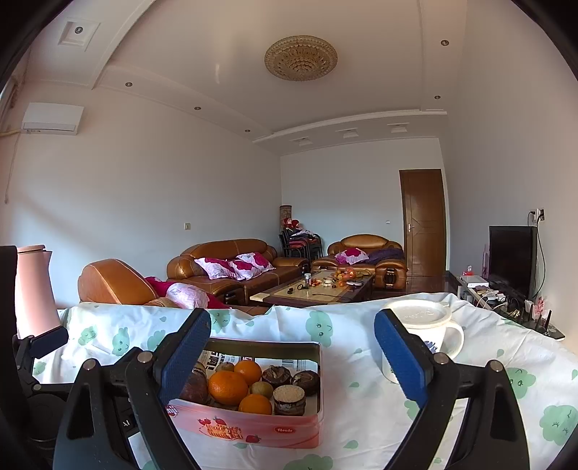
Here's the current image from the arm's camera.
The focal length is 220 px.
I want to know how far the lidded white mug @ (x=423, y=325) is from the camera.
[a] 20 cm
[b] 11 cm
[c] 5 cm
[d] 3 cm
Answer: [a] 20 cm
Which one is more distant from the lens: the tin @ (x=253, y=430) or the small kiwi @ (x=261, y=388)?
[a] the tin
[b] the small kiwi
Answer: [b] the small kiwi
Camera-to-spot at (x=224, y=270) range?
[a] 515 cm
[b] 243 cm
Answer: [b] 243 cm
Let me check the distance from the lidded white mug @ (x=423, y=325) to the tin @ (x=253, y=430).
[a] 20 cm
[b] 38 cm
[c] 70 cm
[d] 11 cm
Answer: [a] 20 cm
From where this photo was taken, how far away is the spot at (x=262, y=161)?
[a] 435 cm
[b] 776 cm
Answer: [a] 435 cm
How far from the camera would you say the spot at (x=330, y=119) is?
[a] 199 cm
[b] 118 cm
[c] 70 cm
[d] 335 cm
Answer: [d] 335 cm
